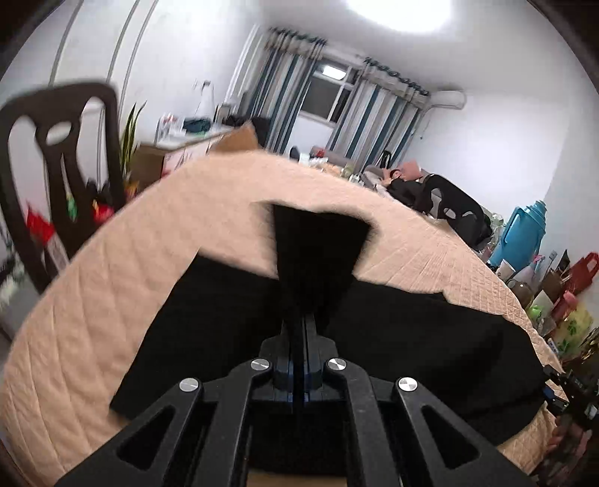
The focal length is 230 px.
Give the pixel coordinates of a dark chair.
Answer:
[57,186]

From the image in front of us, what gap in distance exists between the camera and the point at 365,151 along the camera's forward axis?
149.49 inches

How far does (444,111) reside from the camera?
2703 millimetres

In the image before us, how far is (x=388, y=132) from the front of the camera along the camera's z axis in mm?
3568

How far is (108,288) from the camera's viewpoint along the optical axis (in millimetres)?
138

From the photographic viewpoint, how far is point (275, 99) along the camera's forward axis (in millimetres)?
3340

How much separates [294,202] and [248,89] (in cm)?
412.8

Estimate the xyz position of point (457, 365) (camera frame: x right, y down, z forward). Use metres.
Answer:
(0.172, 0.114, 0.181)

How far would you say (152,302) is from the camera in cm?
14.9

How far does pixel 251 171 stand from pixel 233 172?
0.047 meters

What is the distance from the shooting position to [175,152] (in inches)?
55.23

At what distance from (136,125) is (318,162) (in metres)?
1.475

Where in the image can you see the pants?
(318, 247)

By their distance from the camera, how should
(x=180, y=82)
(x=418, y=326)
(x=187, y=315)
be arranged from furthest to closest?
(x=180, y=82)
(x=418, y=326)
(x=187, y=315)

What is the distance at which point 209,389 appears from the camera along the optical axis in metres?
0.070

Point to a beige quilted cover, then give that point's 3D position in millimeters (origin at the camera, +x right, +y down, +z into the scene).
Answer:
[112,285], at (-148, 22, 142)

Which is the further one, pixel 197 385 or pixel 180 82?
pixel 180 82

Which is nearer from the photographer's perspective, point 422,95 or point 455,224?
point 455,224

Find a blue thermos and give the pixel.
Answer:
(524, 236)

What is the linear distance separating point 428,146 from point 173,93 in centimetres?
374.9

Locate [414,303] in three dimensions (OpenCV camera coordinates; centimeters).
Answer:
(13.8, 5.3, 23.9)
